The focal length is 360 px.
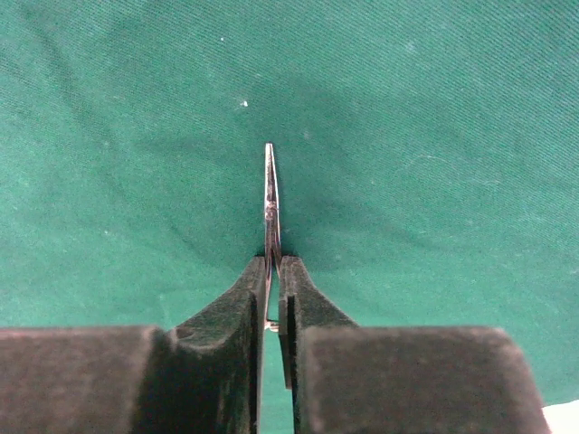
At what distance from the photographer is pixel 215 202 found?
128 mm

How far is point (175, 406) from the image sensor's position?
3.5 centimetres

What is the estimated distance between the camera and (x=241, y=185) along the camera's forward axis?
123mm

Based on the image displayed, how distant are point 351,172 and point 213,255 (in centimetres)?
6.6

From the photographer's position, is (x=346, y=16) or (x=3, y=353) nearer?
(x=3, y=353)

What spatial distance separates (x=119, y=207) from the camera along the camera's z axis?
5.10 inches

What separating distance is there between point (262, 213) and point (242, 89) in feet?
0.151

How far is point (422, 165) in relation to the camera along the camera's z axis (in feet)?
0.383

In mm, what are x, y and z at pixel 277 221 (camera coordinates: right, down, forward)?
(-5, 1, 132)

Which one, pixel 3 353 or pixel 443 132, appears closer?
pixel 3 353

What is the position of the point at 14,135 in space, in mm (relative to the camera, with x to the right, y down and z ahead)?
(-87, -26, 111)

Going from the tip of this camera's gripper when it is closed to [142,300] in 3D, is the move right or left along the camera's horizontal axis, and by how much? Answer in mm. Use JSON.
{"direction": "left", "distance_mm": 63}

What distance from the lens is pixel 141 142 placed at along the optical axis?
112 millimetres

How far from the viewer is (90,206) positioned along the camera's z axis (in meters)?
0.129

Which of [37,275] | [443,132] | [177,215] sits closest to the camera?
[443,132]

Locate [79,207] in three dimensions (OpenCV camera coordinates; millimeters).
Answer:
(-78, -4, 130)

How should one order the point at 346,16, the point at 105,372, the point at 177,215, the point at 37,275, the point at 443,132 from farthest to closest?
the point at 37,275, the point at 177,215, the point at 443,132, the point at 346,16, the point at 105,372

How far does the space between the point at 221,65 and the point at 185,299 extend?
4.30 inches

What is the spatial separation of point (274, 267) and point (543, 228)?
10.5cm

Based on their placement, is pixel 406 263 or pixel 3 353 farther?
pixel 406 263

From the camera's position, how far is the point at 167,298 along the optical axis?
0.165 metres

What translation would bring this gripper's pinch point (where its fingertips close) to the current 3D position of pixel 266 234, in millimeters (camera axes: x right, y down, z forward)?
(-3, -12, -14)

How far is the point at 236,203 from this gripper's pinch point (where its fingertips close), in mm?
34

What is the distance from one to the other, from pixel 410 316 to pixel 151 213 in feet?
0.415

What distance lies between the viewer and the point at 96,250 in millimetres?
144

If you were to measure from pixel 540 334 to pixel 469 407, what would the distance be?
19.4 cm

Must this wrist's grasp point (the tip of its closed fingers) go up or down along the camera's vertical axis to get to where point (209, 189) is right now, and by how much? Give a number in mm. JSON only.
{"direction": "up", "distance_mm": 28}
